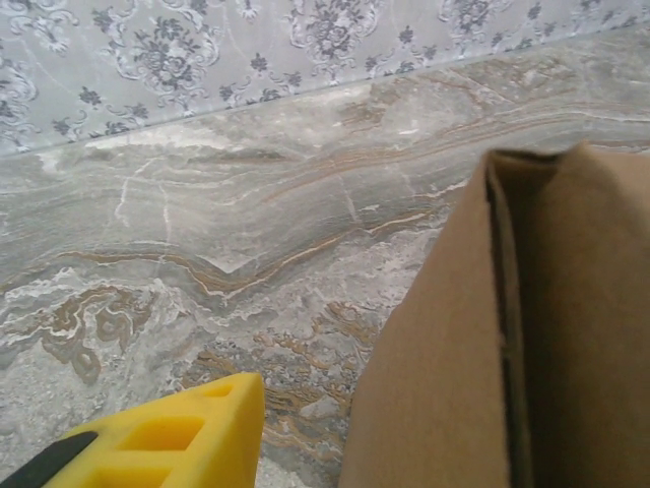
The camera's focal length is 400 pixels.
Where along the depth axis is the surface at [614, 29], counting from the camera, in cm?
34.0 cm.
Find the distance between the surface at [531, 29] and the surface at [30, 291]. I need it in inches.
16.3 in.
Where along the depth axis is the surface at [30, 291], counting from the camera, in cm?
20.6 cm.
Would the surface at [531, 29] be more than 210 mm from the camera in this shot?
Yes.
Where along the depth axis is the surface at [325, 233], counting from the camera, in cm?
22.6 cm.
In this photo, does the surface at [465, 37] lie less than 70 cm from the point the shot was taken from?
Yes.
